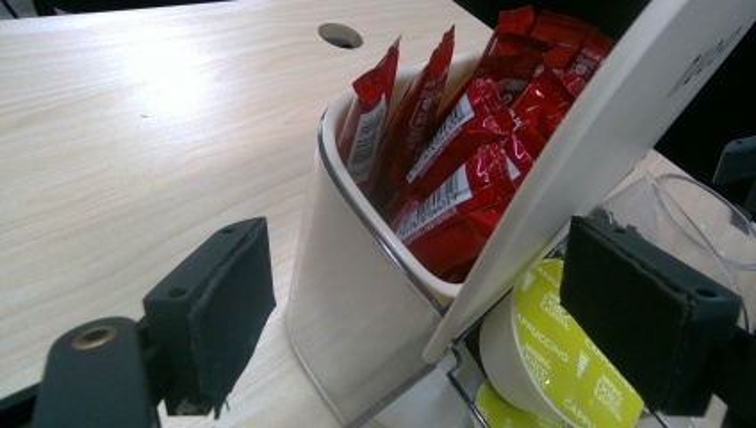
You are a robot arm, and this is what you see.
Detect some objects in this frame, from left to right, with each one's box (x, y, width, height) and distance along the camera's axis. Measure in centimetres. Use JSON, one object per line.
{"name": "white plastic container", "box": [287, 55, 189, 369], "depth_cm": 12.2}
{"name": "red snack packet", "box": [337, 39, 62, 148], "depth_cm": 10.9}
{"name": "red snack packet", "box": [367, 27, 88, 180], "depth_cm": 13.0}
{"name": "red snack packet", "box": [387, 78, 128, 141], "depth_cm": 11.5}
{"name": "red snack packet", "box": [396, 143, 121, 135], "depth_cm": 10.8}
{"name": "red snack packet", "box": [476, 34, 73, 71], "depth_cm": 14.7}
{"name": "green paper cup", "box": [480, 260, 164, 168], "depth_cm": 11.1}
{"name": "red snack packet", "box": [497, 5, 38, 29], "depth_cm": 15.6}
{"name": "red snack packet", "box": [501, 121, 45, 66], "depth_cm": 11.7}
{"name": "red snack packet", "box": [512, 70, 62, 71], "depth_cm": 14.6}
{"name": "red snack packet", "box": [530, 11, 66, 60], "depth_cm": 16.9}
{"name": "red snack packet", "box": [562, 32, 53, 64], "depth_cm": 17.2}

